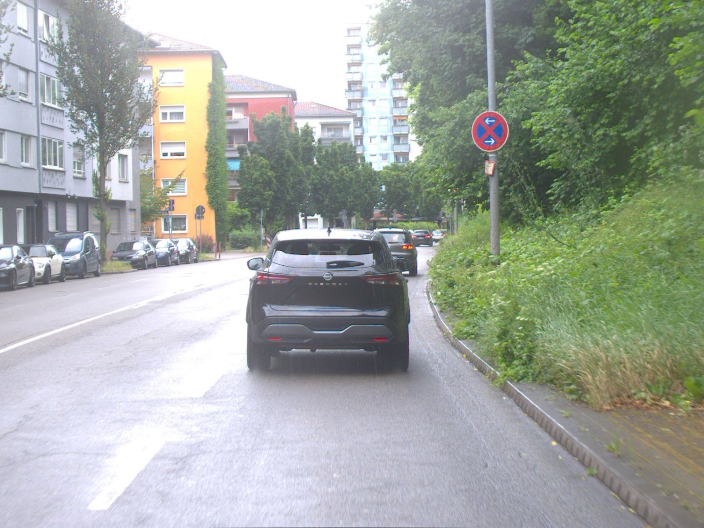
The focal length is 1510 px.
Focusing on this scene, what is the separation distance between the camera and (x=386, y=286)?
51.9 feet

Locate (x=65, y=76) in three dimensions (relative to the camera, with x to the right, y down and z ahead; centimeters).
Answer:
(-1356, -880, 7108)

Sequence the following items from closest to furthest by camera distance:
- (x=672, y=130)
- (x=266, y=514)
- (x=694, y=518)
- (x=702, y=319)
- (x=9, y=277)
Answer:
(x=694, y=518), (x=266, y=514), (x=702, y=319), (x=672, y=130), (x=9, y=277)

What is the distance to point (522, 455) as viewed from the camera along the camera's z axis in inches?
425

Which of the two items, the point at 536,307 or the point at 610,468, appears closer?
the point at 610,468

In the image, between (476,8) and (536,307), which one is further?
(476,8)

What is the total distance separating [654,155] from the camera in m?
25.8

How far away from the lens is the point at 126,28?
64702mm

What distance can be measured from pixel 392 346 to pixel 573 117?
1267 centimetres

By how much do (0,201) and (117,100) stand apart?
22.7 ft

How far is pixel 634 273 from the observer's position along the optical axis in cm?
1710

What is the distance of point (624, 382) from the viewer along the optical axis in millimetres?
12089

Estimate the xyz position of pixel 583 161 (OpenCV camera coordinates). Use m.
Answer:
(4.07, -1.79, 26.55)

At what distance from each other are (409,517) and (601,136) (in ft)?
62.6

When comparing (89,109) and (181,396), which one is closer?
(181,396)

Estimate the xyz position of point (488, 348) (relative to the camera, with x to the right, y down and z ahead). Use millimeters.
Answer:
(1548, 952, 17193)

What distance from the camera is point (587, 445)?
10780 mm

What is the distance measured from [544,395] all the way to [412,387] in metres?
2.06

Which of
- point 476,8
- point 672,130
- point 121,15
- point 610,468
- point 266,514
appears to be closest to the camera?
point 266,514

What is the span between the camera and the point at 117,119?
6580 cm

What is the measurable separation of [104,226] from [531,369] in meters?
66.6

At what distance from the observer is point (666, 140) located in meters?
25.5

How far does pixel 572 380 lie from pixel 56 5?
59826 mm
